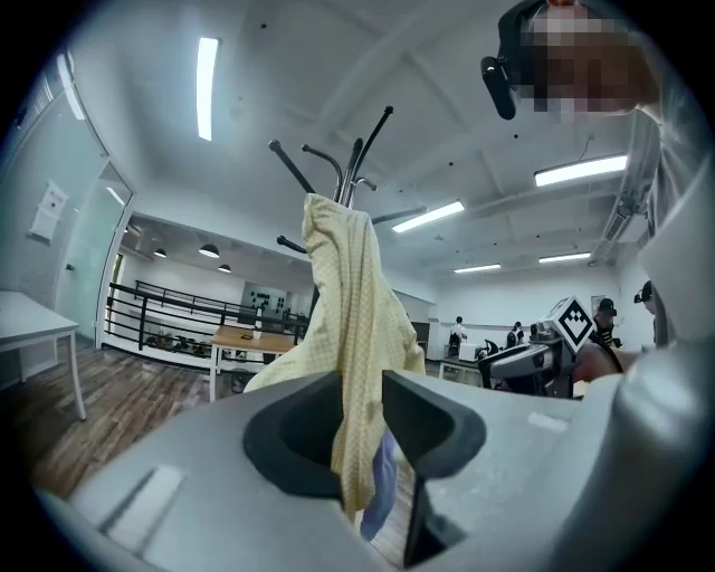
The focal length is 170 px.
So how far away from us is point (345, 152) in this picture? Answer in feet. 7.2 ft
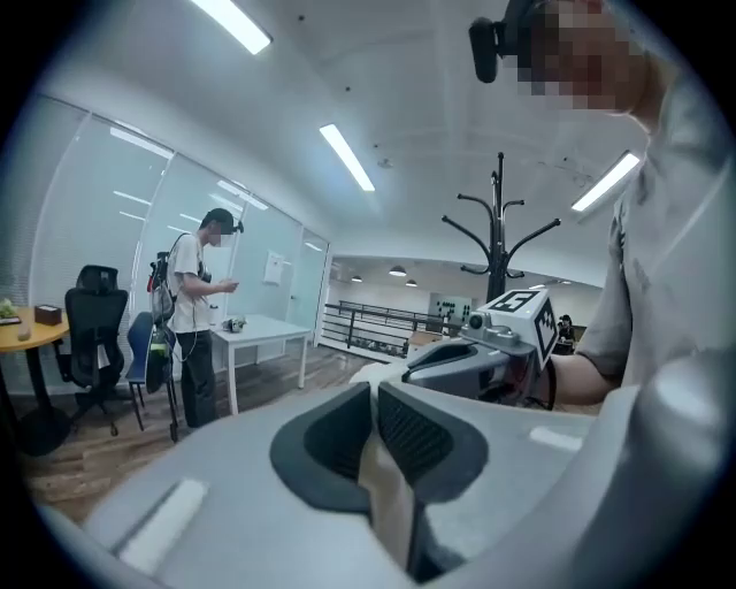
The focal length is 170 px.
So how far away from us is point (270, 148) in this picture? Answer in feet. 5.9 ft
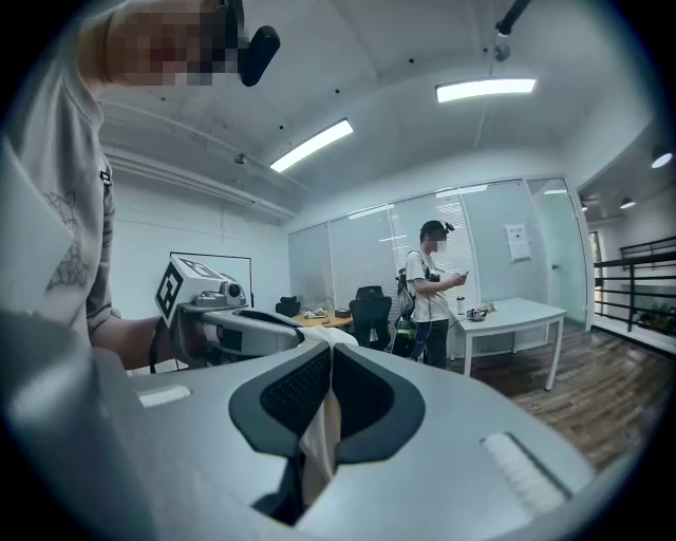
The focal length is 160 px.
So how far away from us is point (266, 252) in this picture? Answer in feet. 10.0 ft
